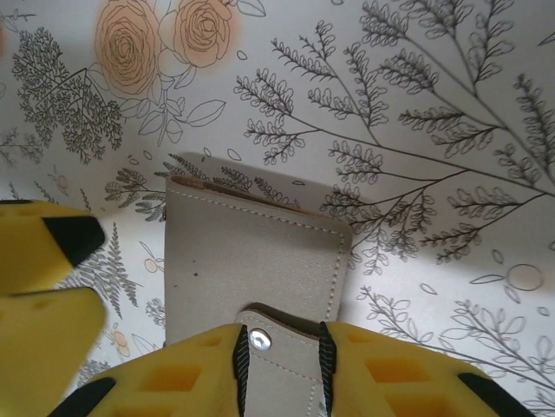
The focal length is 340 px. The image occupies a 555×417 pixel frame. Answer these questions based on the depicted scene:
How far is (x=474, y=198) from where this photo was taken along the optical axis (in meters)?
0.102

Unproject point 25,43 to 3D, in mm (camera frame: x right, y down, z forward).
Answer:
(-133, -85, 175)

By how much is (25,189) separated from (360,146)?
8.30 inches

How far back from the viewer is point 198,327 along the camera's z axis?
0.150 m

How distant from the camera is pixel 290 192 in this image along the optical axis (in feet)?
0.424

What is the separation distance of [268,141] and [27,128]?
157mm

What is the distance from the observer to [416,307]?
11.9 centimetres

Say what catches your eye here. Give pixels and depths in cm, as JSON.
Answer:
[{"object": "table", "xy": [434, 287], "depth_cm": 11.4}]

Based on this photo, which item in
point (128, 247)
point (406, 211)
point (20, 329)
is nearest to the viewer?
point (20, 329)

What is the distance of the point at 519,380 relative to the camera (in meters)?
0.110

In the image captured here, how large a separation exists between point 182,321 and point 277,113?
0.331 feet

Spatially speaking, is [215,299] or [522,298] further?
[215,299]

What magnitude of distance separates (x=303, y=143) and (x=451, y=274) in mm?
67

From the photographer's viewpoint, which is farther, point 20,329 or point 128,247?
point 128,247

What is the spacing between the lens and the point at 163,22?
134 millimetres

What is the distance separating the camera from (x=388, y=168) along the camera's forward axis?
11.1 centimetres

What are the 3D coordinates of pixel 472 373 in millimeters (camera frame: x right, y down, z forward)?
(36, 31, 62)

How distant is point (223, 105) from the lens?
0.434 feet
